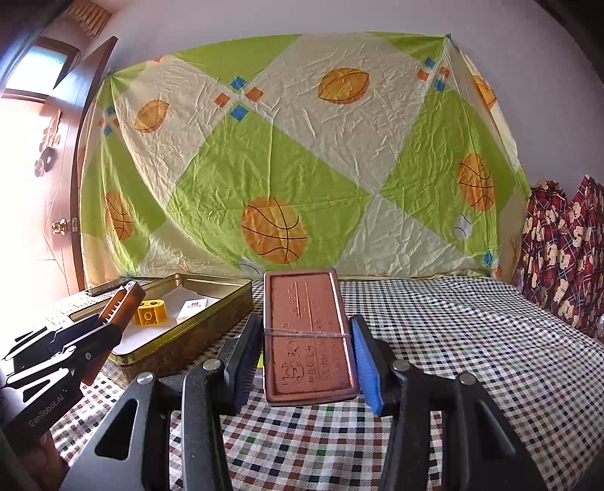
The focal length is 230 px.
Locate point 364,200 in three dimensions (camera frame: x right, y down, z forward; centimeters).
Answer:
(13.7, -13.7, 50.9)

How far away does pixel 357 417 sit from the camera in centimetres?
15.8

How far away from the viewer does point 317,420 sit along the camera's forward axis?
15.9cm

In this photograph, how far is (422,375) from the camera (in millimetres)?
68

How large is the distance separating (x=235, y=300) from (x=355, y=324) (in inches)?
10.84

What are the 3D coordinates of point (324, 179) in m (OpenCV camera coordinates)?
(0.045, -0.182, 0.506)

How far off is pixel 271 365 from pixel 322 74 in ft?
2.094

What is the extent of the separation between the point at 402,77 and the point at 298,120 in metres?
0.328

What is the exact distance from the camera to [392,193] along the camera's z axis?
50.2 centimetres

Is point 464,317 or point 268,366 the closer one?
point 268,366

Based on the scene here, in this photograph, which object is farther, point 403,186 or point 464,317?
point 403,186

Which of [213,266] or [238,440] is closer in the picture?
[238,440]

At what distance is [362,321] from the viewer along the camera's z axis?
108 mm

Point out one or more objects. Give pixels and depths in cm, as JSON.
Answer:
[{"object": "flat copper-brown rectangular case", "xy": [308, 333], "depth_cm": 10.7}]

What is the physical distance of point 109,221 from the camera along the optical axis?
0.543 metres

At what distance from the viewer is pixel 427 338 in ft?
0.894

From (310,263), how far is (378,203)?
0.696 ft

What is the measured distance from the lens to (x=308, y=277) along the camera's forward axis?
13.0 centimetres
